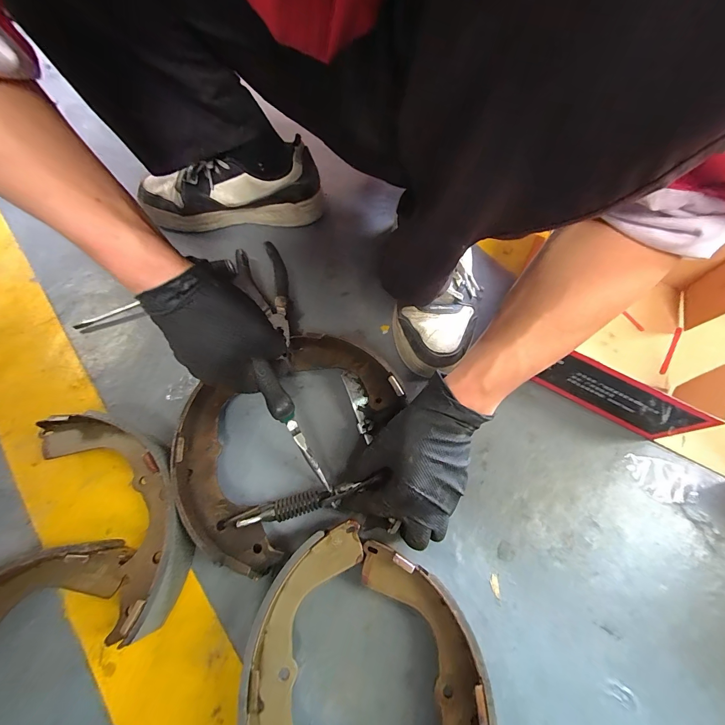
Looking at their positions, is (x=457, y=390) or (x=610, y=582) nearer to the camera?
(x=457, y=390)

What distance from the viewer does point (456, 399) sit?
0.300m

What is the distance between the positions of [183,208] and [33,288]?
0.782 feet

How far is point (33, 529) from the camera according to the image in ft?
1.168

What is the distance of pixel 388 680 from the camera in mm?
307

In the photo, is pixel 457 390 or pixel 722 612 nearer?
pixel 457 390

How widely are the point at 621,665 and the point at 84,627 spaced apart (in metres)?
0.515

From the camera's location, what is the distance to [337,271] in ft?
1.663

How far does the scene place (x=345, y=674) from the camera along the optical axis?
1.013 feet

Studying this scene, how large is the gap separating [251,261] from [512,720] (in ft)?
1.950

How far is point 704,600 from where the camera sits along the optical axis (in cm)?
35.1

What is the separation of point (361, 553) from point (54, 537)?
0.316m

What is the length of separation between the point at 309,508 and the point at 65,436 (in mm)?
274

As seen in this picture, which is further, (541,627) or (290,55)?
(290,55)

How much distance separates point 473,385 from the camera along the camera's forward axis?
11.75 inches

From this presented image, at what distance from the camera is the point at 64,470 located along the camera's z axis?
374mm

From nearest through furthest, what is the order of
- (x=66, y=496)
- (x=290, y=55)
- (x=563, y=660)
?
1. (x=563, y=660)
2. (x=66, y=496)
3. (x=290, y=55)

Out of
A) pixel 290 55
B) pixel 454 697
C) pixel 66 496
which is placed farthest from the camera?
pixel 290 55

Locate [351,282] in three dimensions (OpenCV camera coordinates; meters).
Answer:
(-0.017, -0.118, 0.499)

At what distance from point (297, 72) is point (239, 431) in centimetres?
45.7

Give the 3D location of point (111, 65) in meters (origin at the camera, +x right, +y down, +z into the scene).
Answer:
(-0.242, -0.287, 0.326)

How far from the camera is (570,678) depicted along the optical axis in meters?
0.320

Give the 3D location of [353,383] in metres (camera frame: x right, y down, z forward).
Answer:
(-0.011, 0.025, 0.403)
